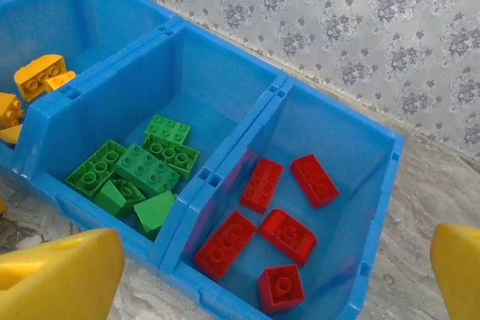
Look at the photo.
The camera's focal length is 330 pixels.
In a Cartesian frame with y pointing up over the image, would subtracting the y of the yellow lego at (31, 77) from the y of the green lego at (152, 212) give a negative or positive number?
negative
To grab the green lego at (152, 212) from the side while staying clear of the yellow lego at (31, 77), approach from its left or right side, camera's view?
right
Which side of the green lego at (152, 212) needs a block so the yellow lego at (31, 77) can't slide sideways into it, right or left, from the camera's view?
left
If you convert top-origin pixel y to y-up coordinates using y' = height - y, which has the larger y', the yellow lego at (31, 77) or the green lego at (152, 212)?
the yellow lego
